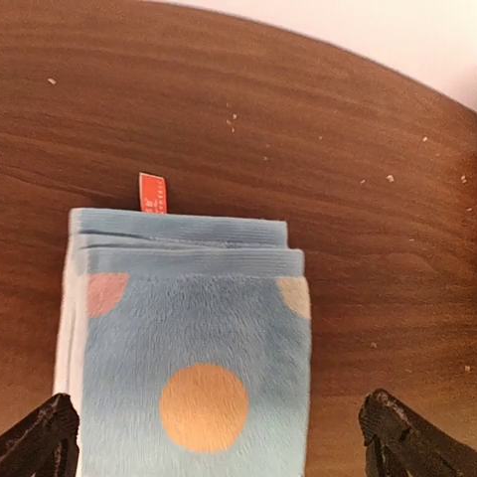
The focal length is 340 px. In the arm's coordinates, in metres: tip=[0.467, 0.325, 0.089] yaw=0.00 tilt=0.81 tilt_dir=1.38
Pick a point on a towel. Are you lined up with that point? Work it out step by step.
Towel: pixel (183, 352)
Where the gripper would land if it went straight down: (195, 397)
Gap right in the picture ≈ -0.005 m
Gap up in the picture ≈ 0.022 m
Picture right, in the arm's axes = (cos(yaw), sin(yaw)) = (cos(0.00), sin(0.00)) = (1.000, 0.000)
Picture up, in the arm's axes = (-sin(yaw), cos(yaw)) = (0.000, 1.000)
Move = gap right * picture right + gap up * picture up = -0.005 * (1.000, 0.000) + 0.022 * (0.000, 1.000) = (-0.005, 0.022) m
New position = tip + move = (0.467, 0.325) + (-0.005, 0.022) = (0.462, 0.347) m
Length of the move = sqrt((-0.005)^2 + 0.022^2) = 0.023 m
Lined up (within 0.02 m)? 0.023 >= 0.02, so no
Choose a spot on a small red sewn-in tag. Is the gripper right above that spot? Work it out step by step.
Small red sewn-in tag: pixel (152, 184)
Where the gripper would land if it went straight down: (195, 397)
Gap right in the picture ≈ -0.025 m
Gap up in the picture ≈ 0.119 m
Picture right, in the arm's axes = (cos(yaw), sin(yaw)) = (cos(0.00), sin(0.00)) = (1.000, 0.000)
Picture up, in the arm's axes = (-sin(yaw), cos(yaw)) = (0.000, 1.000)
Move = gap right * picture right + gap up * picture up = -0.025 * (1.000, 0.000) + 0.119 * (0.000, 1.000) = (-0.025, 0.119) m
New position = tip + move = (0.467, 0.325) + (-0.025, 0.119) = (0.442, 0.444) m
Length of the move = sqrt((-0.025)^2 + 0.119^2) = 0.122 m
Lined up (within 0.02 m)? 0.122 >= 0.02, so no
